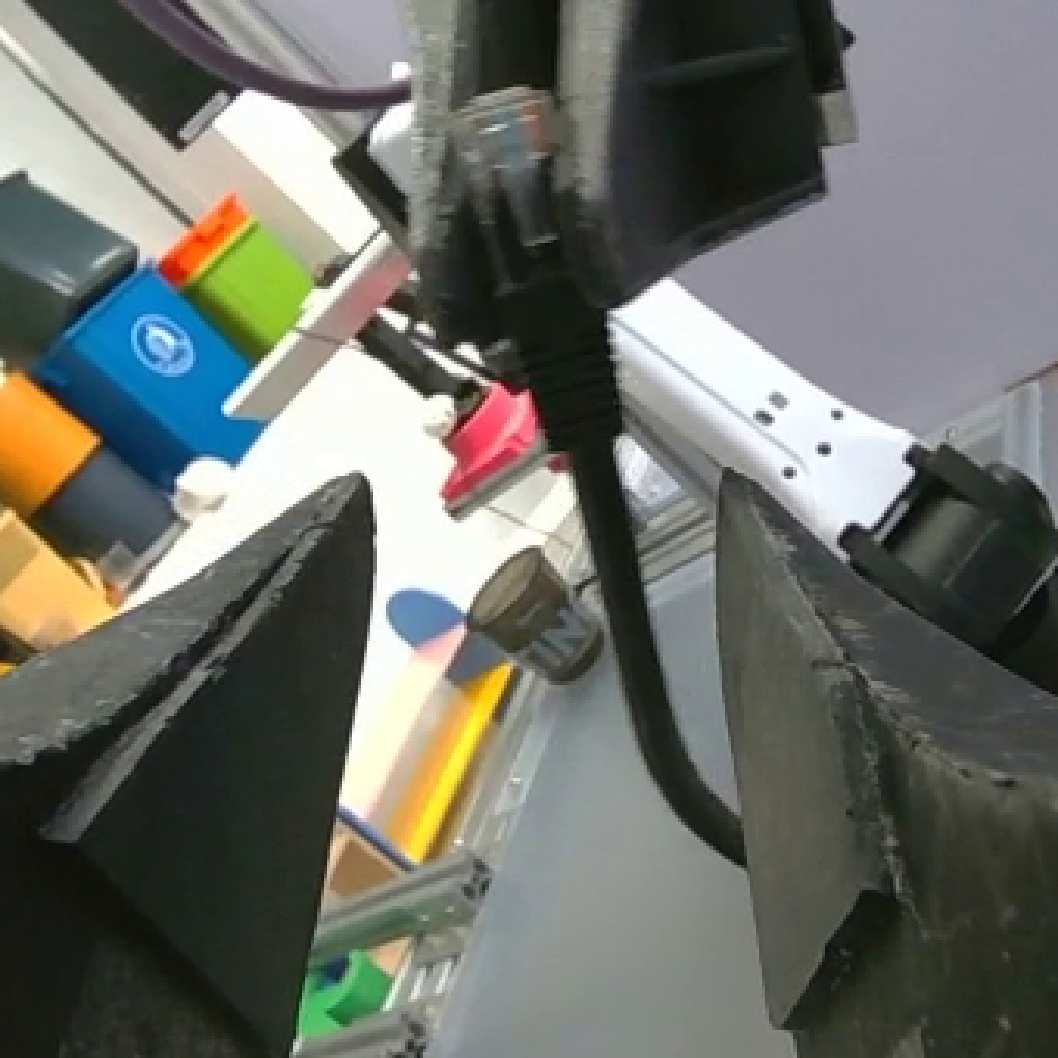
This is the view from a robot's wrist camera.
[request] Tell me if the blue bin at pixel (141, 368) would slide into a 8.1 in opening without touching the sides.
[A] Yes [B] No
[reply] [B]
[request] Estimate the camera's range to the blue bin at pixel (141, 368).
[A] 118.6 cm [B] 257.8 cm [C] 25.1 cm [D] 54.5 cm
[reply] [B]
